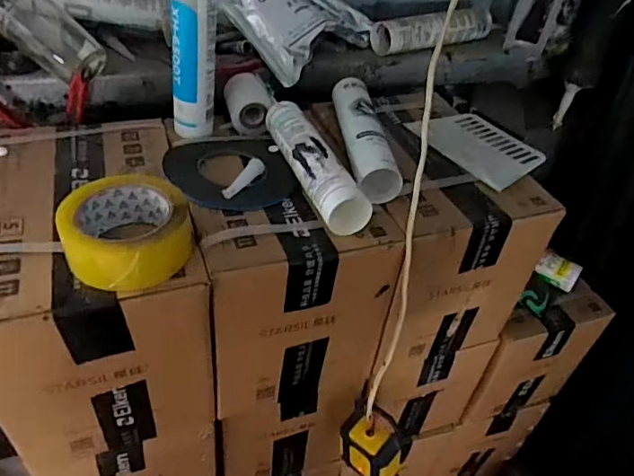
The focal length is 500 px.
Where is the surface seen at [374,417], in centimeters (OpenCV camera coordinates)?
(7.6, 23.4, 65.9)

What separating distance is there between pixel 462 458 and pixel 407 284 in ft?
2.178

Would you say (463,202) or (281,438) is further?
(281,438)

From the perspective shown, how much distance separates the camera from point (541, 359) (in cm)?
82.0

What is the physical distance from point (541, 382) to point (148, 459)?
25.88 inches

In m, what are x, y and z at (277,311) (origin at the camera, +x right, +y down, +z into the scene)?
(-0.041, 0.076, 0.525)

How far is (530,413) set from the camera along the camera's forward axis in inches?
37.60

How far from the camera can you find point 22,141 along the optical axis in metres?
0.582

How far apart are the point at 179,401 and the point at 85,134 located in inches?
13.17

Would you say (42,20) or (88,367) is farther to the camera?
(42,20)

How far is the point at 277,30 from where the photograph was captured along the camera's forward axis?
705mm

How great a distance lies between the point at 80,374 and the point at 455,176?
0.467 metres

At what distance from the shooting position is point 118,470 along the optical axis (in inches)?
24.16

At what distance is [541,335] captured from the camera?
30.50 inches

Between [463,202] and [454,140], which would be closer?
[463,202]

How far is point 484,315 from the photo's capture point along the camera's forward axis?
2.256ft

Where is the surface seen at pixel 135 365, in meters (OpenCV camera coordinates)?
(-0.177, 0.124, 0.491)

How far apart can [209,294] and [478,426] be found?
27.27 inches

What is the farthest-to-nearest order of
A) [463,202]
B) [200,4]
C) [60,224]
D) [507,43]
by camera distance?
[507,43] > [463,202] > [200,4] > [60,224]

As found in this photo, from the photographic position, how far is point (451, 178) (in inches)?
24.42

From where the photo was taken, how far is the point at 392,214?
1.805ft

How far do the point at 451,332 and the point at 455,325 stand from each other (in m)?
0.014

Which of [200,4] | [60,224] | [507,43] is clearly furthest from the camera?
[507,43]
